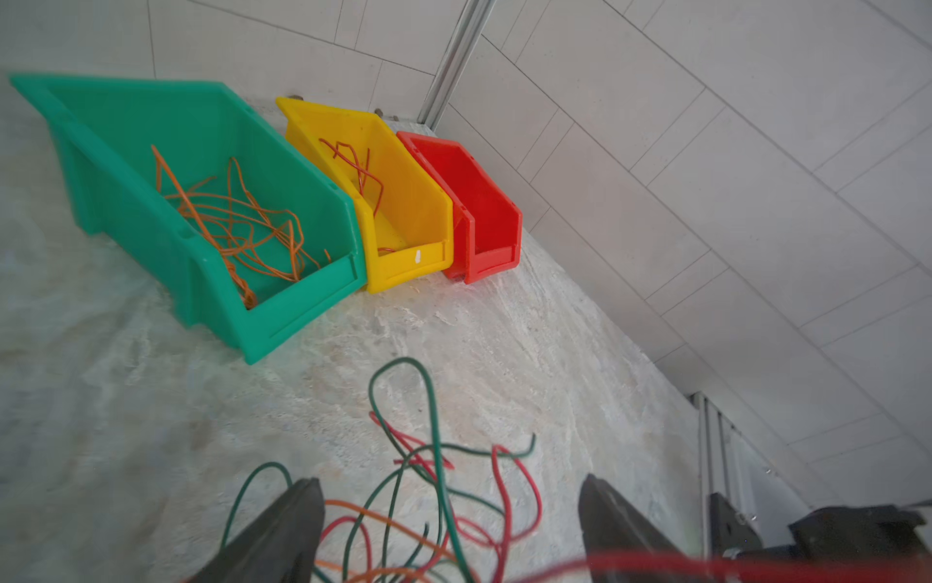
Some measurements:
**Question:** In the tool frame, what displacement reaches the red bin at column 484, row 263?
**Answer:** Shift 1.4 in right, 1.7 in down and 11.7 in forward.

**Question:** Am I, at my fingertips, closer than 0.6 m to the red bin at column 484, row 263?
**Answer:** Yes.

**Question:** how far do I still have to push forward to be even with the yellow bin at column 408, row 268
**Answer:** Still 9.1 in.

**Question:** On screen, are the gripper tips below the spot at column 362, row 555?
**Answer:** No.

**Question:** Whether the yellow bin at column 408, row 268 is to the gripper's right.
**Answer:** No.

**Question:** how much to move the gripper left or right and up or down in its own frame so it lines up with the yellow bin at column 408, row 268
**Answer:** Shift 1.7 in left and 0.9 in down.

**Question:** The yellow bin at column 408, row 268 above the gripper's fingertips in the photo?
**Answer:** Yes.

